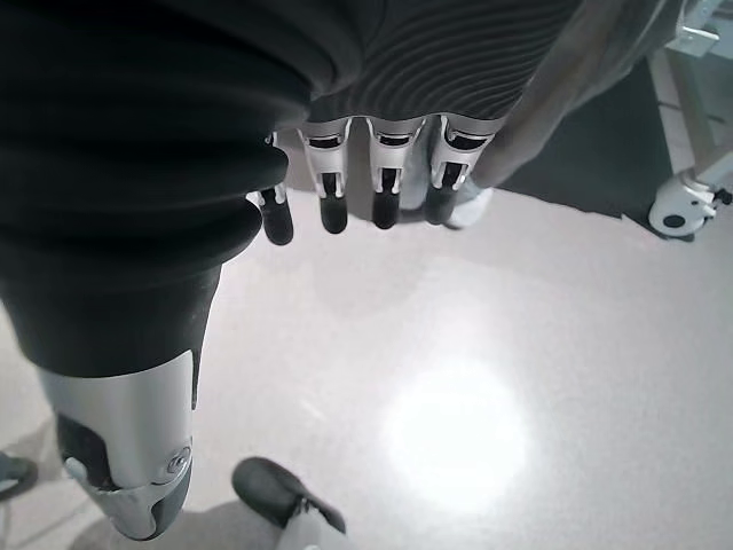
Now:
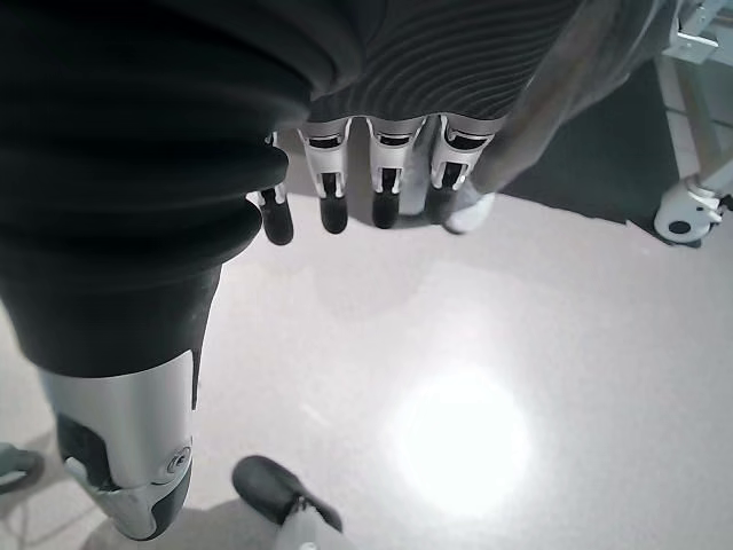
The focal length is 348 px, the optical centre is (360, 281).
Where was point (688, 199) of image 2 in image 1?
[683, 194]
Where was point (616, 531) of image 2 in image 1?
[617, 524]
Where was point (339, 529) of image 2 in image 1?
[342, 531]
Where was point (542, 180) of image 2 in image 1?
[539, 175]
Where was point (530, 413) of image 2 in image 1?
[531, 408]
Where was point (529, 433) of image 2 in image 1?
[530, 429]
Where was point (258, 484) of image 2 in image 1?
[258, 485]
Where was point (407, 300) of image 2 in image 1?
[406, 297]
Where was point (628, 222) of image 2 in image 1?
[623, 217]
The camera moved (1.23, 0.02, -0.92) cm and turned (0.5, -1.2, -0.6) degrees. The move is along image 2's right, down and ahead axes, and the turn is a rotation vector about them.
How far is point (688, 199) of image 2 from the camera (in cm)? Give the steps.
In image 1: (683, 194)
Lens distortion: small
Without the rotation = (683, 194) rotated by (-0.5, 1.2, 0.6) degrees = (697, 199)
Disparity in x = 697 - 688 = 9 px, too small to triangulate
Depth by eye: about 76.0 cm
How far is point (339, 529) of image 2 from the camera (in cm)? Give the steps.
In image 1: (342, 531)
Lens distortion: small
Without the rotation = (342, 531) rotated by (-0.5, 1.2, 0.6) degrees = (347, 535)
Disparity in x = 347 - 339 = 8 px, too small to triangulate
Depth by eye: about 55.3 cm
